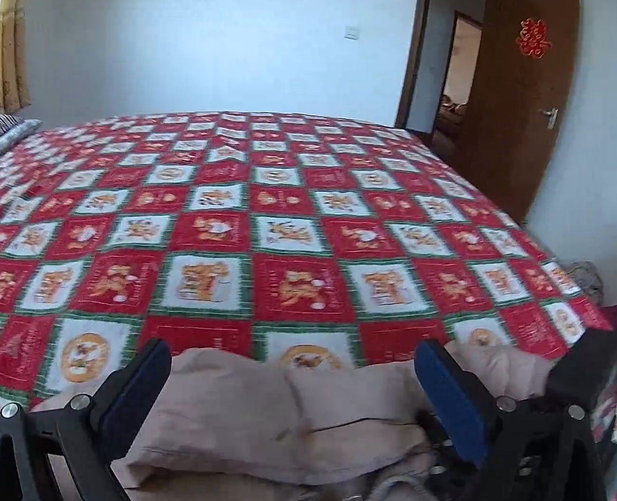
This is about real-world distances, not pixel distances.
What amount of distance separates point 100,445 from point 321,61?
2035 mm

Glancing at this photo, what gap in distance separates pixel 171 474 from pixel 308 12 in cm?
207.3

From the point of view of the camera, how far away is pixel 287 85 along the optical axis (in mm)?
1685

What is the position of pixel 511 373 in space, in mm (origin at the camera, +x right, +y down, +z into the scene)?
(184, 108, 201)

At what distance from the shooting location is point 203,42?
54.80 inches

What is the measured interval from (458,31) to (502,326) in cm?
441.2

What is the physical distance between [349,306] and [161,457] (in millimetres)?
215

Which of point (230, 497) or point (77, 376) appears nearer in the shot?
point (230, 497)

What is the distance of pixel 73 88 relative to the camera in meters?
1.279

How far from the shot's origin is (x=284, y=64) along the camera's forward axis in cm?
159.5

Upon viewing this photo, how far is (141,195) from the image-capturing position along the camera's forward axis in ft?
1.333

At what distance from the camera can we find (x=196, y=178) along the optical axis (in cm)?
47.2

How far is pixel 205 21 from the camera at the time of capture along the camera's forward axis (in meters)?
1.308

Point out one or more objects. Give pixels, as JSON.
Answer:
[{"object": "beige puffer jacket", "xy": [270, 417]}, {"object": "brown door", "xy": [523, 93]}]

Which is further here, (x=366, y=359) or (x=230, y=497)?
(x=366, y=359)

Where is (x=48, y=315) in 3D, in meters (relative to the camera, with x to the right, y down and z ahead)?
(-0.261, 0.065, 0.205)

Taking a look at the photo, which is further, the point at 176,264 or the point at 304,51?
the point at 304,51

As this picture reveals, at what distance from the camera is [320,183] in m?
0.512
